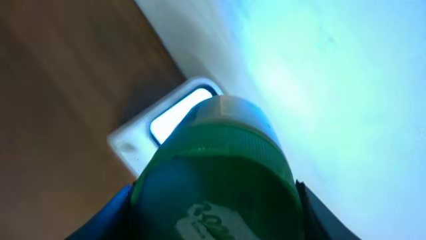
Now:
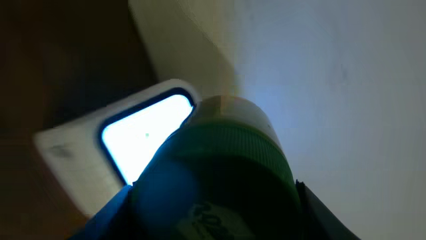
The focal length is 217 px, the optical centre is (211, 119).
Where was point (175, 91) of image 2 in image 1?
[198, 86]
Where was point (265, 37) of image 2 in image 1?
[260, 25]
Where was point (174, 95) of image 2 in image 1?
[198, 88]
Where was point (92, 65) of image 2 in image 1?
[134, 80]
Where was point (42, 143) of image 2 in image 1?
[113, 141]
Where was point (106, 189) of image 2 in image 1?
hidden
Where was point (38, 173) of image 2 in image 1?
[114, 165]
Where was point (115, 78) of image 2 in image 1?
[153, 86]
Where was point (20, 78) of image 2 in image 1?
[90, 99]
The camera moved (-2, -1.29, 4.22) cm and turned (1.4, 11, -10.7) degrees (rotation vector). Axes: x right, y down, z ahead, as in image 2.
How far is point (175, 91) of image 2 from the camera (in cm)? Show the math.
Same point in image 1: (198, 86)
Lens distortion: small
Without the rotation = (198, 86) rotated by (-1.4, -11, 10.7) degrees = (162, 85)
Disparity in x = 162 − 175 = -13 px
Pixels from centre = 162 − 211 = -49 px
Depth = (focal length × move right − pixels from centre × move ahead) / disparity = (217 × (-2) − (-49) × 4.22) / (-13) = (-434 − (-206.78)) / (-13) = -227.22 / (-13) = 17.5 cm
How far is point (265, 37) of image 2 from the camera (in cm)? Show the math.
Same point in image 1: (260, 25)
Lens distortion: small
Without the rotation = (260, 25) rotated by (-1.4, -11, 10.7) degrees = (233, 40)
Disparity in x = 233 − 265 = -32 px
Pixels from centre = 233 − 211 = 22 px
Depth = (focal length × move right − pixels from centre × move ahead) / disparity = (217 × (-2) − 22 × 4.22) / (-32) = (-434 − 92.84) / (-32) = -526.84 / (-32) = 16.5 cm
